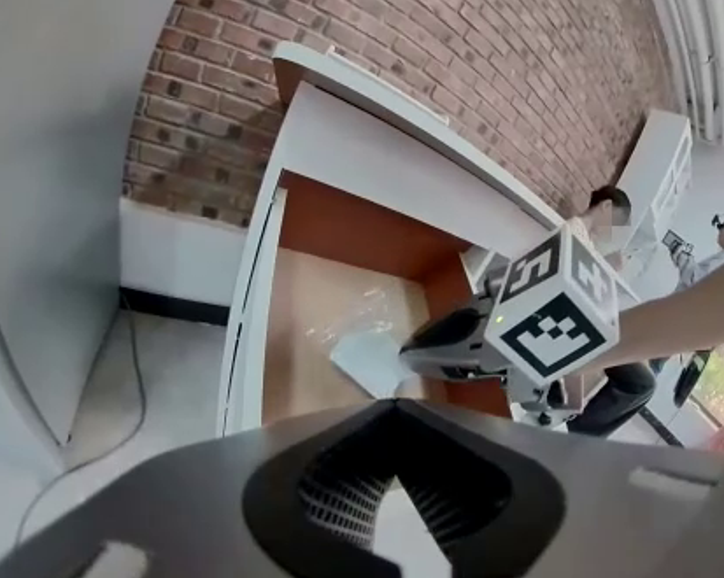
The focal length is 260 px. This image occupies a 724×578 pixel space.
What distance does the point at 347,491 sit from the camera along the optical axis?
8.0 cm

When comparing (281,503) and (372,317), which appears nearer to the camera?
(281,503)

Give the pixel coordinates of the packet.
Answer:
(372, 349)

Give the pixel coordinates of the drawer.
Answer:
(300, 310)

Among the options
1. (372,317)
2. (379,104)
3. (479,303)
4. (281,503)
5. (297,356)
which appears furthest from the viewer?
(372,317)

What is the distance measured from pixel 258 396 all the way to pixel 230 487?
0.116 metres

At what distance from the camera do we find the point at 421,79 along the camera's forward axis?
2.161 feet

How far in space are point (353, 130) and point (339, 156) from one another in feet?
0.093

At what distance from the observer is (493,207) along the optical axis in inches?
11.98

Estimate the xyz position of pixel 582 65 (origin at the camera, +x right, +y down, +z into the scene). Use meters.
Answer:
(0.962, -1.012, 0.710)

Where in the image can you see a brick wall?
(419, 4)

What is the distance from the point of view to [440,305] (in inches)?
16.54

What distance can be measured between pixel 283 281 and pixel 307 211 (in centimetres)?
9.3

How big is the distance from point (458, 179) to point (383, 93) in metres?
0.141

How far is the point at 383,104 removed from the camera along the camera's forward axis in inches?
6.64

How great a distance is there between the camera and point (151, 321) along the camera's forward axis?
0.762 metres

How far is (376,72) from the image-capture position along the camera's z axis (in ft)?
2.035

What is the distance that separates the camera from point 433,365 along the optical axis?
0.236m

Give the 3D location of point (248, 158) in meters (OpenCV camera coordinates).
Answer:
(-0.324, -0.358, 0.672)

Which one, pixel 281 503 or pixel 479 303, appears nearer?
pixel 281 503
